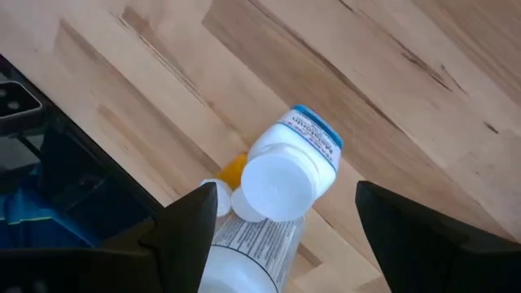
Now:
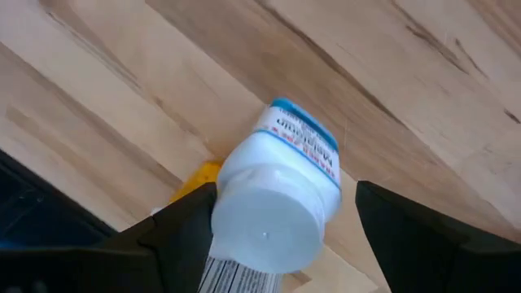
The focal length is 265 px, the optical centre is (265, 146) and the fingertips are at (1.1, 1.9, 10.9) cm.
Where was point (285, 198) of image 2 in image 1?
[291, 164]
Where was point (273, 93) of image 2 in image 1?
[296, 101]
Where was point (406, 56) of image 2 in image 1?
[402, 76]
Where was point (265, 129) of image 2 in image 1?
[283, 122]
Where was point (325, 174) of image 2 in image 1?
[324, 157]
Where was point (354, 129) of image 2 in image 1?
[361, 132]
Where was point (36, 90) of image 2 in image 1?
[122, 92]
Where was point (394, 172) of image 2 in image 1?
[394, 171]
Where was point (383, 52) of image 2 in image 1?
[384, 72]
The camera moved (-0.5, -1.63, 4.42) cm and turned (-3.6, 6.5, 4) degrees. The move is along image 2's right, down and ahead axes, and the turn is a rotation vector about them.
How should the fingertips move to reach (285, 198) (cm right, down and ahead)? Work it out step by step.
Same point in image 1: (291, 164)
Lens distortion: small
With the camera's turn undone = (291, 164) rotated by (3.6, -6.5, -4) degrees = (261, 146)
Parallax in y = 146 - 198 = -52 px
Pixels from centre = 146 - 146 = 0 px
Depth = (focal length · move down - pixels from centre · move ahead) / parallax = (265 · (-1.63) - 0 · 4.42) / (-52) = (-431.95 - 0) / (-52) = -431.95 / (-52) = 8.3 cm
Right of the camera = (x - centre x) · depth / focal length = (285 - 265) · 8.3 / 265 = 0.6 cm
Down from the camera = (y - centre y) · depth / focal length = (198 - 146) · 8.3 / 265 = 1.6 cm
Offset = (right, down, depth) - fingertips = (0.6, 1.6, 8.3) - (1.1, 1.9, 10.9) = (-0.5, -0.3, -2.6) cm
Between the fingers? maybe
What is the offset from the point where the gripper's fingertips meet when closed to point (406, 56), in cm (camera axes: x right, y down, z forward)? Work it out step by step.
Same point in image 1: (402, 76)
Lens distortion: small
With the camera's turn undone = (402, 76) rotated by (3.6, -6.5, -4) degrees = (363, 54)
Parallax in x = 363 - 406 = -43 px
Pixels from centre = 363 - 265 = 98 px
Depth = (focal length · move right - pixels from centre · move ahead) / parallax = (265 · (-0.5) - 98 · 4.42) / (-43) = (-132.5 - 433.16) / (-43) = -565.66 / (-43) = 13.2 cm
Right of the camera = (x - centre x) · depth / focal length = (406 - 265) · 13.2 / 265 = 7.0 cm
Down from the camera = (y - centre y) · depth / focal length = (56 - 146) · 13.2 / 265 = -4.5 cm
Offset = (right, down, depth) - fingertips = (7.0, -4.5, 13.2) - (1.1, 1.9, 10.9) = (5.9, -6.4, 2.3) cm
Between the fingers? no
